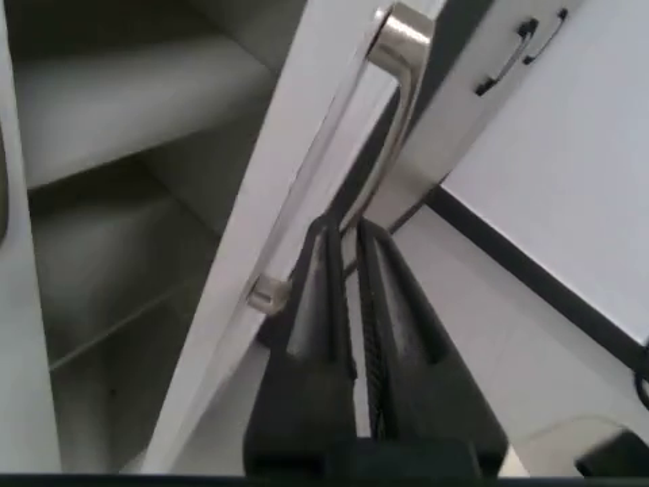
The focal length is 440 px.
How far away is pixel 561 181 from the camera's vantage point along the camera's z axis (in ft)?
3.986

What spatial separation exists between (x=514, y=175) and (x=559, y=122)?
0.178 m

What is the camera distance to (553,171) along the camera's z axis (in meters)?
1.213

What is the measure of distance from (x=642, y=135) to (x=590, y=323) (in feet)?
1.708

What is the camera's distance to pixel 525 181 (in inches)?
49.80

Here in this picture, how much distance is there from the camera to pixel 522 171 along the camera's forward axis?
125.6cm

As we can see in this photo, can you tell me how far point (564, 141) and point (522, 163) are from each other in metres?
0.117

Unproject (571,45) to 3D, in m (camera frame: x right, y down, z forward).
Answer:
(0.589, -0.474, 1.066)

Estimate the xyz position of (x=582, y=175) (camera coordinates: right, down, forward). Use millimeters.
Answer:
(680, -181, 1180)

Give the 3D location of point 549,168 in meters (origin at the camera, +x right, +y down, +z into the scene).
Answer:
(0.613, -0.205, 1.218)

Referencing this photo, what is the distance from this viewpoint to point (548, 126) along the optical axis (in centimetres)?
117.2

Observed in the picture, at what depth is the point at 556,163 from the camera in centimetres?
120.1

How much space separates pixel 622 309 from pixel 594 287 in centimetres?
8.9

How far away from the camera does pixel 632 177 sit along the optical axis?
1.119 meters

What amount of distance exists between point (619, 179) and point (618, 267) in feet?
0.791

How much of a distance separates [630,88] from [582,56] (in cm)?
13.5

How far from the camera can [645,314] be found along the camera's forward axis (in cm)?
120.6

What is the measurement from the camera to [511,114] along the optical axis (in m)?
1.190
